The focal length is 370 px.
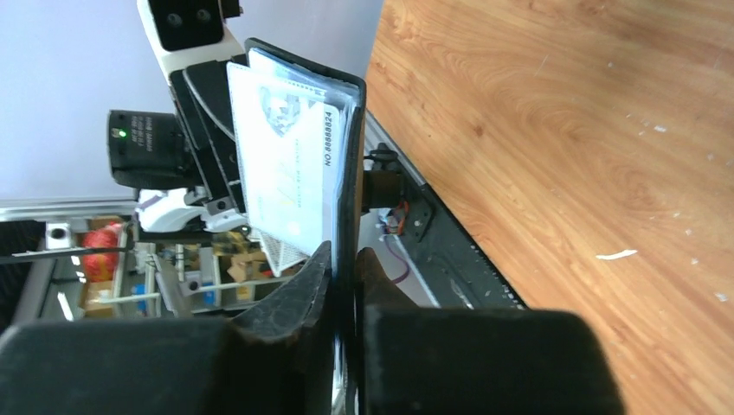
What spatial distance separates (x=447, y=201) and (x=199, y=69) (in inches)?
14.70

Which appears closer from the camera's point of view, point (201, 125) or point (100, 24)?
point (201, 125)

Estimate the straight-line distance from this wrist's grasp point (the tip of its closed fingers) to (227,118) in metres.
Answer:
0.130

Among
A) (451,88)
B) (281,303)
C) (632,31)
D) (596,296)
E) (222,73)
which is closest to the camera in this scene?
(281,303)

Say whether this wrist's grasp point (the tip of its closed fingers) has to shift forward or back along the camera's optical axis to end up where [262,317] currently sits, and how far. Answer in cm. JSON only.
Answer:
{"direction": "back", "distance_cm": 7.4}

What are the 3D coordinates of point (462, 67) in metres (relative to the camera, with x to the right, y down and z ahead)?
(0.128, -0.177, 0.477)

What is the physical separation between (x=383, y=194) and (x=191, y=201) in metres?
0.286

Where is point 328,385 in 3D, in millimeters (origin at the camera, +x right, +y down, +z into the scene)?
(-8, 44, 90)

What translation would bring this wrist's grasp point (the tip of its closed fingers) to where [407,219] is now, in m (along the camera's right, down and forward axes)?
(0.077, 0.004, 0.455)

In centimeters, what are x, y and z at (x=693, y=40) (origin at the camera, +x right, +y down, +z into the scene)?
(23.2, -11.6, 25.9)

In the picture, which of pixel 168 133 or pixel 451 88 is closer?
pixel 168 133

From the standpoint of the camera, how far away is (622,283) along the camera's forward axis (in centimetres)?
30.9

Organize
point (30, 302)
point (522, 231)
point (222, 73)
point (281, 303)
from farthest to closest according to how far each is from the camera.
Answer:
point (30, 302), point (522, 231), point (222, 73), point (281, 303)

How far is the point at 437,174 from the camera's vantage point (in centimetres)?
53.7

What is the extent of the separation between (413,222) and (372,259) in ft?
1.548

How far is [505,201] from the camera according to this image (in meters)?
0.423

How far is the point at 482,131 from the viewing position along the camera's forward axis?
0.450 m

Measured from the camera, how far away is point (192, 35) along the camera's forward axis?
244mm

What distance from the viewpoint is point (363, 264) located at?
115 mm

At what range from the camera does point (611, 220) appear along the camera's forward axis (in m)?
0.316

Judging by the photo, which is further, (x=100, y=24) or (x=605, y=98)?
(x=100, y=24)

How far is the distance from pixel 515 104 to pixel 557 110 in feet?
0.178

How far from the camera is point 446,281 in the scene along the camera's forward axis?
1.709 ft

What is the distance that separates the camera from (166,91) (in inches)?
27.01

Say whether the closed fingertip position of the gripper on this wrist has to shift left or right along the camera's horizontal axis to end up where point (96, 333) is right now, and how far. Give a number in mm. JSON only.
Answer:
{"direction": "left", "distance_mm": 18}

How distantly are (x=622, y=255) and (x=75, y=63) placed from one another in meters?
0.806

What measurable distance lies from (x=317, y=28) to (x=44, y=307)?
14.997 feet
